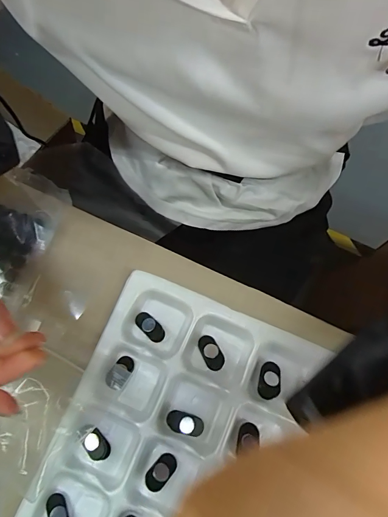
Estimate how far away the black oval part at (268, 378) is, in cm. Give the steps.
Edge pixels: (269, 361), (268, 400)
True size ≈ 2.5 cm
Size in pixels = √((269 - 268)² + (400 - 361)²) = 39 px
Focal length ≈ 350 px
Distance = focal length · true size / size in pixels = 350 · 2.5 / 39 = 22.4 cm
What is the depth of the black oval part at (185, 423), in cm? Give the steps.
Edge pixels: (166, 417), (203, 428)
True size ≈ 2.5 cm
Size in pixels = √((203 - 166)² + (428 - 417)²) = 39 px
Distance = focal length · true size / size in pixels = 350 · 2.5 / 39 = 22.4 cm
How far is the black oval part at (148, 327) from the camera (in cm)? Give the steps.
Edge pixels: (137, 314), (163, 340)
True size ≈ 2.5 cm
Size in pixels = √((163 - 137)² + (340 - 314)²) = 37 px
Distance = focal length · true size / size in pixels = 350 · 2.5 / 37 = 23.6 cm
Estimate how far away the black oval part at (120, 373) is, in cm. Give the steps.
Edge pixels: (129, 356), (110, 388)
True size ≈ 2.5 cm
Size in pixels = √((129 - 110)² + (388 - 356)²) = 37 px
Distance = focal length · true size / size in pixels = 350 · 2.5 / 37 = 23.6 cm
